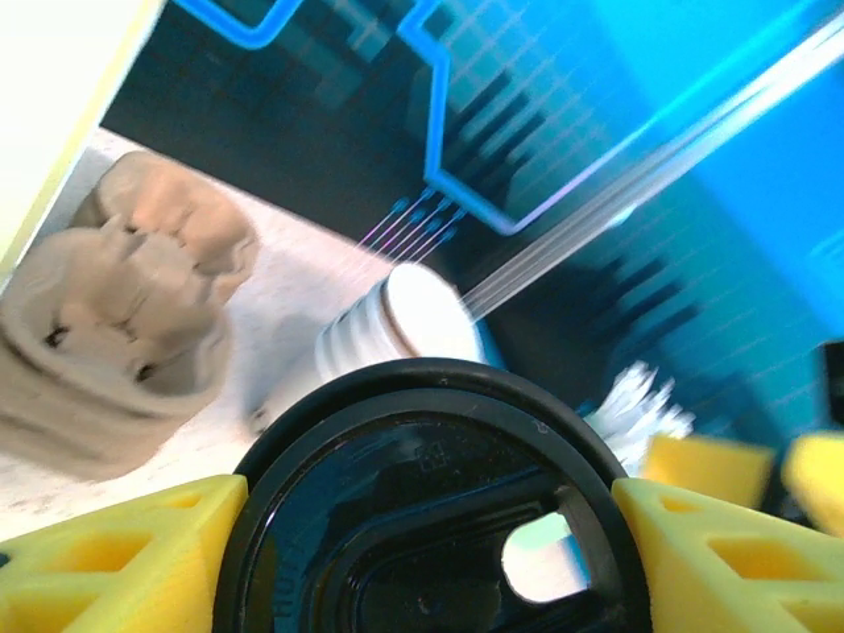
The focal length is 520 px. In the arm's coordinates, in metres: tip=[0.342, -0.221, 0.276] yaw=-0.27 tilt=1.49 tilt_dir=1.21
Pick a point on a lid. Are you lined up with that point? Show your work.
Lid: pixel (397, 450)
Where the gripper would land if lowered straight down: (428, 504)
Offset right in the image ≈ -0.012 m
Offset up in the image ≈ 0.004 m
Image right, in the arm's axes = (cos(yaw), sin(yaw)) = (cos(-0.27), sin(-0.27)) = (0.964, -0.267)
Image up, in the arm's axes = (-sin(yaw), cos(yaw)) = (0.267, 0.964)
Move = offset right × image right + offset up × image up = -0.012 × (0.964, -0.267) + 0.004 × (0.267, 0.964) = (-0.011, 0.007) m
Target = tip + move = (0.342, -0.221) + (-0.011, 0.007) = (0.331, -0.214) m
Length of the move = √((-0.011)² + 0.007²) = 0.013 m
Lined up (within 0.02 m)? 0.013 < 0.02, so yes
